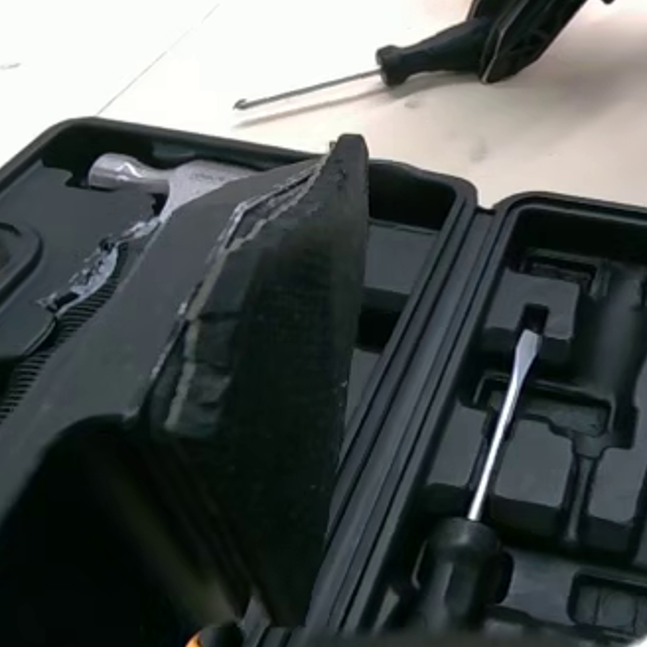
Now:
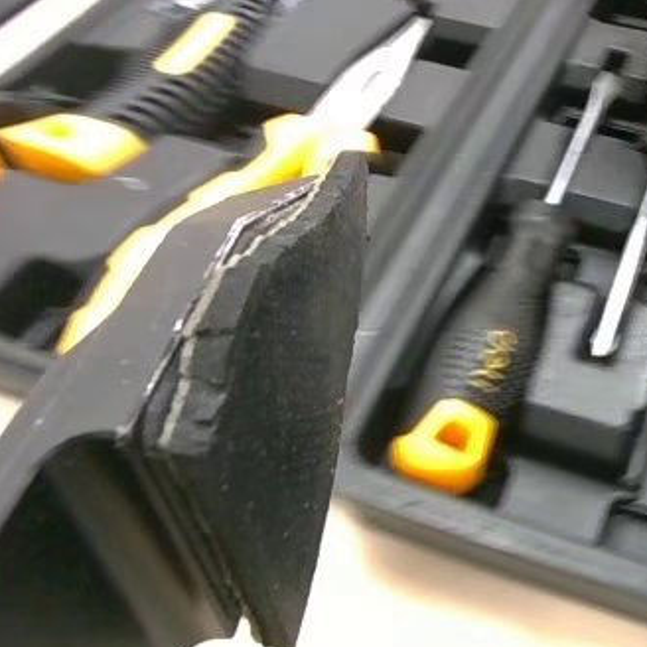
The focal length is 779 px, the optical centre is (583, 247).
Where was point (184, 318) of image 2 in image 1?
on the gripper
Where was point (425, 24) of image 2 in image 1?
hidden
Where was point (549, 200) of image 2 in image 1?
[472, 515]
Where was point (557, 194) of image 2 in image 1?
[480, 504]
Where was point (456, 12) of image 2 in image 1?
[367, 278]
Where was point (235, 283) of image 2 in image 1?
on the gripper
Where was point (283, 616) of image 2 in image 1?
on the gripper
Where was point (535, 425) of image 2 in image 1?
out of view
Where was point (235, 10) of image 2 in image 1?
hidden
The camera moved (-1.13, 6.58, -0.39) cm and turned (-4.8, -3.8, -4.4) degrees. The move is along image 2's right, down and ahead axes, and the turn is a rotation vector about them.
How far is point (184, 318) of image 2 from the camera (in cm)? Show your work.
In image 1: it moves with the camera, so can't triangulate
Depth ≈ 6.1 cm
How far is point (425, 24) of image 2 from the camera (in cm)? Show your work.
In image 1: hidden, so can't triangulate
Depth ≈ 27.3 cm
